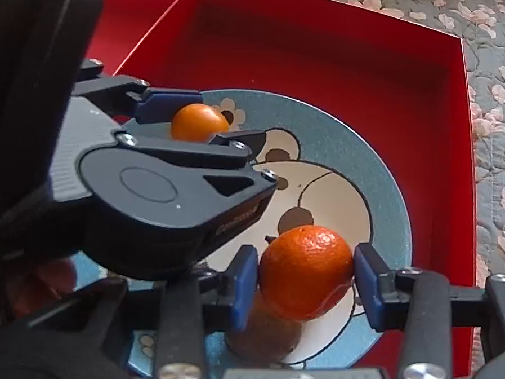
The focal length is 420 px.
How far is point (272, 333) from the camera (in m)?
0.189
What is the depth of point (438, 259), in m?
0.249
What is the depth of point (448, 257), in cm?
23.4
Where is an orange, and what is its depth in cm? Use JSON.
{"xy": [307, 264], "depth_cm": 12.9}
